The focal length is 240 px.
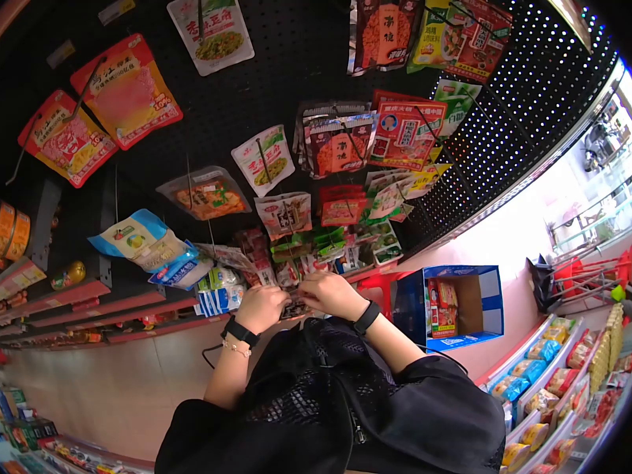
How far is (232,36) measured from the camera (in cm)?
27.3

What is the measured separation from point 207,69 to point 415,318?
757 mm

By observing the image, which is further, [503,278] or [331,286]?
[503,278]

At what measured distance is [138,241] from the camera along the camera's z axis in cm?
36.2

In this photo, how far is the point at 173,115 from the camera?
280 millimetres

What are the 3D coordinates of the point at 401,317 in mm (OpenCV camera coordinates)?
(284, 259, 730)

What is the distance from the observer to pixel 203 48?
0.270 metres

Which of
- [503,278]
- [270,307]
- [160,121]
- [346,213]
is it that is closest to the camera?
[160,121]

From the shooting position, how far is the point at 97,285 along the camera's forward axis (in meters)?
0.335

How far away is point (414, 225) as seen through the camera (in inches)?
61.21

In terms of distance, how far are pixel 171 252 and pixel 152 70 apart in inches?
13.95

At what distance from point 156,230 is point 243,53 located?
347 millimetres

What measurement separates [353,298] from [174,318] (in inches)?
41.27

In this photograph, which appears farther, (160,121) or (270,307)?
(270,307)

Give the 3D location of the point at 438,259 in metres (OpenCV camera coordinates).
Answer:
(0.746, 0.133, 1.345)

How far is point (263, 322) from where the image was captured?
0.375m

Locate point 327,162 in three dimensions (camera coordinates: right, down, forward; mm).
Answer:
(26, -151, 477)

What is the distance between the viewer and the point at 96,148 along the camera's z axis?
242mm

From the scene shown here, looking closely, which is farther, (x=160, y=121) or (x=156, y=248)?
(x=156, y=248)

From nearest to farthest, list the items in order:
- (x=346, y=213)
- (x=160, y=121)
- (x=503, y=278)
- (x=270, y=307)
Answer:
(x=160, y=121) < (x=270, y=307) < (x=346, y=213) < (x=503, y=278)

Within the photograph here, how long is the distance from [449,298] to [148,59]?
103.8 cm

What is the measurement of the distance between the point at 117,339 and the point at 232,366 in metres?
1.416

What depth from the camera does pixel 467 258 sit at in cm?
138.2
